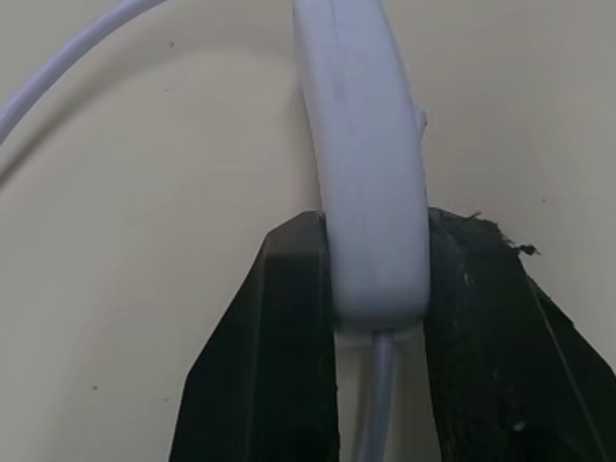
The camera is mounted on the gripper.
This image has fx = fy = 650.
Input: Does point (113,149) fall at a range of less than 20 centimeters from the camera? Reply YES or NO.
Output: YES.
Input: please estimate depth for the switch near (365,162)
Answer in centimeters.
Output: 8 centimeters.
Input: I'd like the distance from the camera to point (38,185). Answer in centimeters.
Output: 13 centimeters.
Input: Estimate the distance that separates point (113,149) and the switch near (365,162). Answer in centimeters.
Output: 7 centimeters.
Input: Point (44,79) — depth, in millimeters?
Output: 139 millimeters.
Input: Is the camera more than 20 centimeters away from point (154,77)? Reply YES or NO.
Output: NO.
